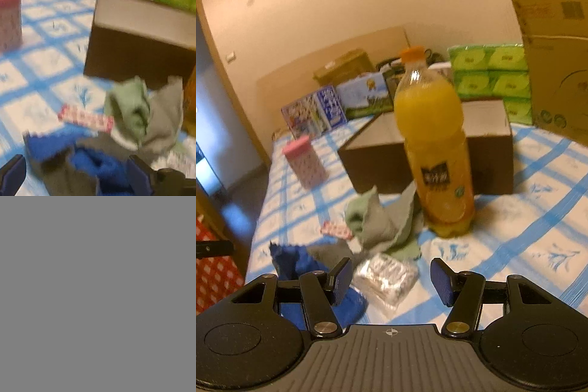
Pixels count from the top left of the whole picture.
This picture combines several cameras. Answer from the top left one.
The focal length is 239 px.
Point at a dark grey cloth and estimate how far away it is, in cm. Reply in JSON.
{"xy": [71, 186], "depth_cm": 27.4}
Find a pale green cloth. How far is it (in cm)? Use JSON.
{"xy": [130, 110], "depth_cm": 35.3}
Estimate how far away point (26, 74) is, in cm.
46.2
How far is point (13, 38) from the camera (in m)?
0.494
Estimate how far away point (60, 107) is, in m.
0.413
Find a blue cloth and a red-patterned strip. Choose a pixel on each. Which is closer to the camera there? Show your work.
Blue cloth: at (109, 186), depth ≈ 26.5 cm
Red-patterned strip: at (86, 119), depth ≈ 39.3 cm
Comparison: 26.5 < 39.3
Closer to the camera: blue cloth
